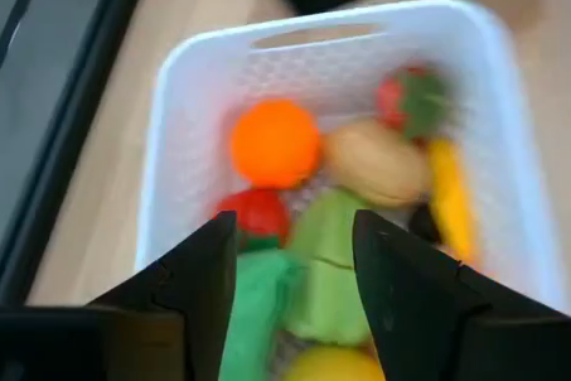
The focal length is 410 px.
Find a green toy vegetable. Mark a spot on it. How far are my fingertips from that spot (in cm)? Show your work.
Where the fingertips would meet: at (298, 229), depth ≈ 11.0 cm
Green toy vegetable: at (325, 318), depth ≈ 16.9 cm
Ahead = object depth - fingertip depth = 16.9 - 11.0 = 5.9 cm
Right of the fingertips ≈ 1.7 cm
Down from the fingertips ≈ 4.8 cm
Total distance = sqrt(ahead^2 + right^2 + down^2) = sqrt(5.9^2 + 1.7^2 + 4.8^2) = 7.8 cm
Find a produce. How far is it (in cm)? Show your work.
Position in the image: (376, 164)
Opposite edges: (330, 134), (424, 192)
Size in the image = sqrt((424 - 330)^2 + (192 - 134)^2) = 110 px
Real size ≈ 5.5 cm
Depth = focal length * real size / size in the image = 410 * 5.5 / 110 = 20.5 cm
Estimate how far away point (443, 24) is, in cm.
17.8
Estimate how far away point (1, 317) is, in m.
0.035
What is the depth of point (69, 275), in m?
0.264
